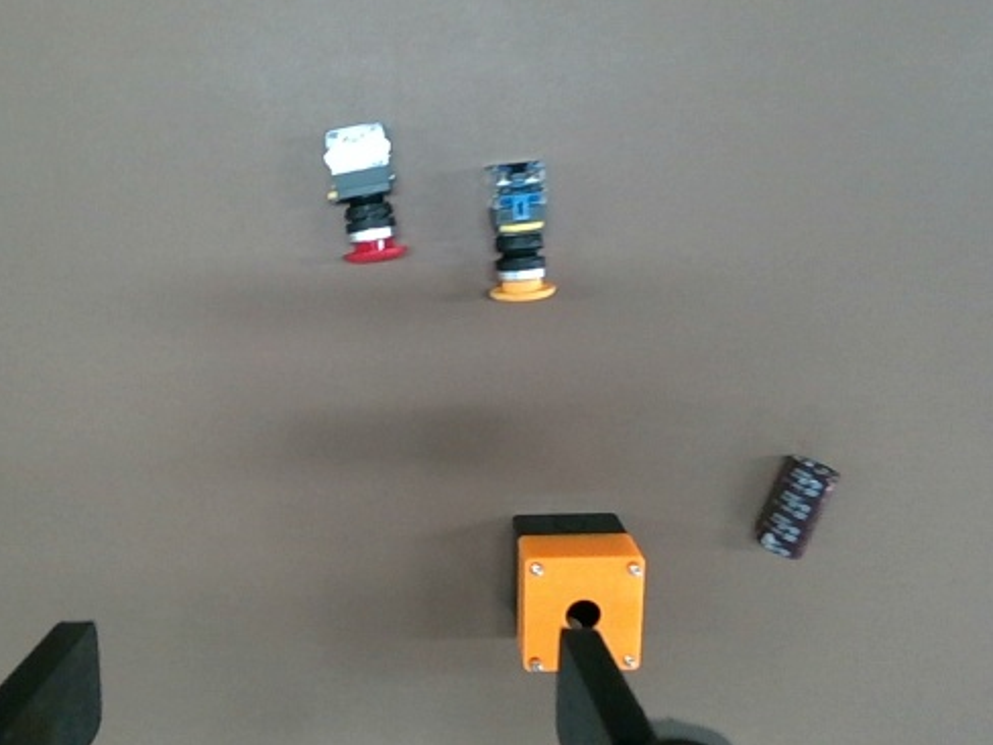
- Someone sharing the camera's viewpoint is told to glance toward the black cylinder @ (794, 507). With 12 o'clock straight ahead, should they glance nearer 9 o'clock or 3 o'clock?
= 3 o'clock
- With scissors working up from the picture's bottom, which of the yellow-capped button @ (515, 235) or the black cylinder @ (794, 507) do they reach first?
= the black cylinder
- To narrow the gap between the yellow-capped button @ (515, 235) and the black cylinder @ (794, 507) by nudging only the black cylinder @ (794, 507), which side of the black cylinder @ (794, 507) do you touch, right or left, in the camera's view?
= right
